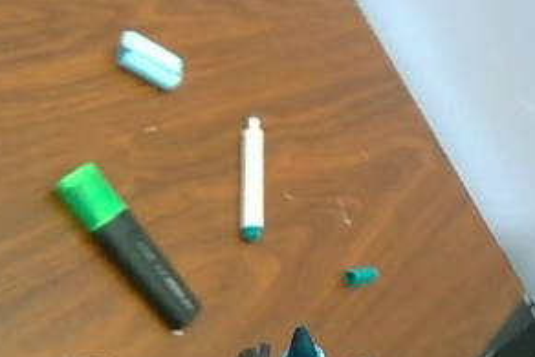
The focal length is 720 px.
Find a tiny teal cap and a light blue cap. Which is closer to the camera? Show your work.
Tiny teal cap: pixel (361, 277), depth: about 55.3 cm
Light blue cap: pixel (149, 61), depth: about 46.7 cm
Compare the depths: 46.7 < 55.3
Closer: light blue cap
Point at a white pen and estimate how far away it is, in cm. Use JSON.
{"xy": [251, 178], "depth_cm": 50.7}
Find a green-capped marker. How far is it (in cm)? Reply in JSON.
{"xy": [129, 242], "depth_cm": 39.5}
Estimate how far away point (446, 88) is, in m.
0.81
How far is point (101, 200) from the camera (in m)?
0.39
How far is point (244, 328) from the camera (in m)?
0.45
